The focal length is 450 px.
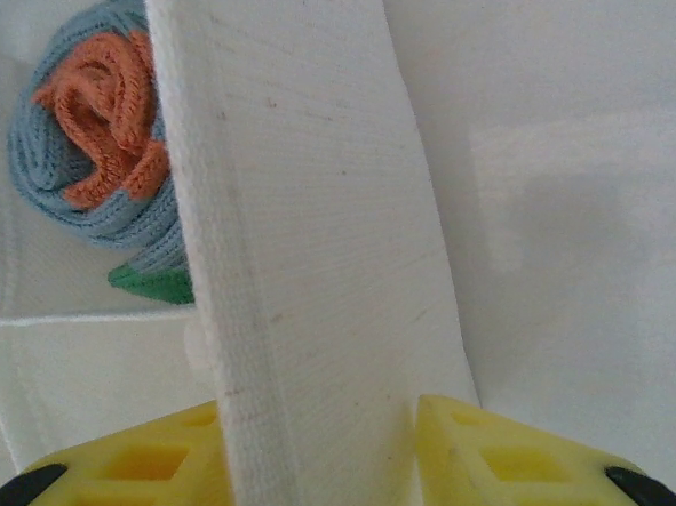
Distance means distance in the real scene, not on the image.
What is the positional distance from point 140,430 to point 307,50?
6.8 centimetres

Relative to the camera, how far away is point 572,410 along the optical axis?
0.433 feet

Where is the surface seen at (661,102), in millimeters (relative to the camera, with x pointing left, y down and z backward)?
(-84, -39, -117)

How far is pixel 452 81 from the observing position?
0.14 meters

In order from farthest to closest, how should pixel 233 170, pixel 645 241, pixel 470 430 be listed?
pixel 645 241
pixel 470 430
pixel 233 170

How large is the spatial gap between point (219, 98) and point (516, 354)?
0.12 metres

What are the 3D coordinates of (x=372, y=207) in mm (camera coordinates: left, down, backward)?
(-7, -9, -87)

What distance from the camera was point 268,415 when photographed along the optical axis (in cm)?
5.1

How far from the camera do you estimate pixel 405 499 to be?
81 mm

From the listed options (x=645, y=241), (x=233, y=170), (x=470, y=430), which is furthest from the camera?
(x=645, y=241)

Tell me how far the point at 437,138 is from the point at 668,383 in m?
0.09

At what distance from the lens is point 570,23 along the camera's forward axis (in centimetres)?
12.4

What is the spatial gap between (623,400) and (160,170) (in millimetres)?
134

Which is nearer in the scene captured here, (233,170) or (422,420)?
(233,170)

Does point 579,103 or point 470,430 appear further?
point 579,103

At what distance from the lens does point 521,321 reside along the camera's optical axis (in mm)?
136

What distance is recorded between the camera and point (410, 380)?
0.300 feet

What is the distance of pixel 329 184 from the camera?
0.236 feet

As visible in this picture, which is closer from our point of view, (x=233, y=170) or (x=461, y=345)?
(x=233, y=170)

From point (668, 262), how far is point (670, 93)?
0.143 ft

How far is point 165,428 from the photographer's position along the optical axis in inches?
2.92

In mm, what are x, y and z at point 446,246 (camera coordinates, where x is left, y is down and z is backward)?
(-34, -2, -143)

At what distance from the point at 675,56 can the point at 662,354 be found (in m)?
0.08
